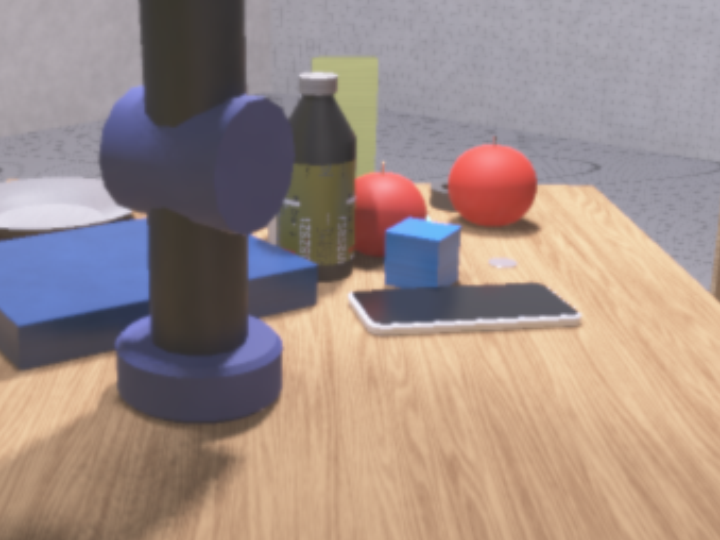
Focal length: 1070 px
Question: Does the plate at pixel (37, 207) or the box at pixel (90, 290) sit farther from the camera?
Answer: The plate, I'd say.

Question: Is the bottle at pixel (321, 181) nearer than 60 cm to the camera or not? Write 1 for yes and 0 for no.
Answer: 0

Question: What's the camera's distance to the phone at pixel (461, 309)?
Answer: 79.6 cm.

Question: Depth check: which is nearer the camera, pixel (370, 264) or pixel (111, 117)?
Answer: It's pixel (111, 117).

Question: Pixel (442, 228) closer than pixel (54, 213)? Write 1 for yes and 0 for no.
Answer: 1

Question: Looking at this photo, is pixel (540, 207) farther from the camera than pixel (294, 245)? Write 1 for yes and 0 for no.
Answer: 1

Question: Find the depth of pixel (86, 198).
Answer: It's about 104.5 cm away.

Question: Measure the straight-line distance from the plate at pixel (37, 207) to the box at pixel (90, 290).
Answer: roughly 33.4 cm

